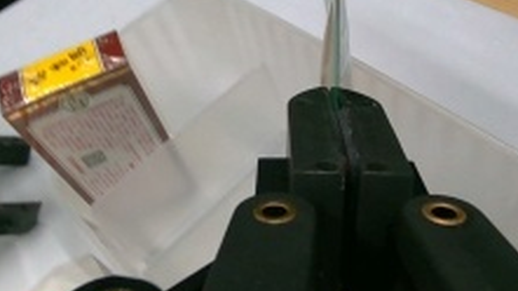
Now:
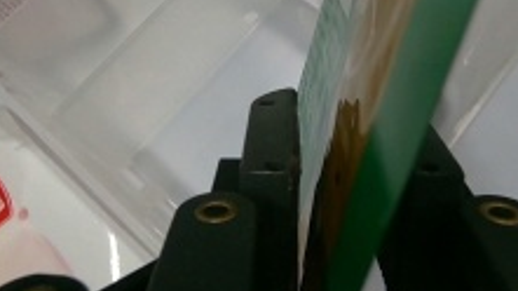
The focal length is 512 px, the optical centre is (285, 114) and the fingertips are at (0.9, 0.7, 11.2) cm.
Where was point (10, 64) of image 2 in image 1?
[106, 220]
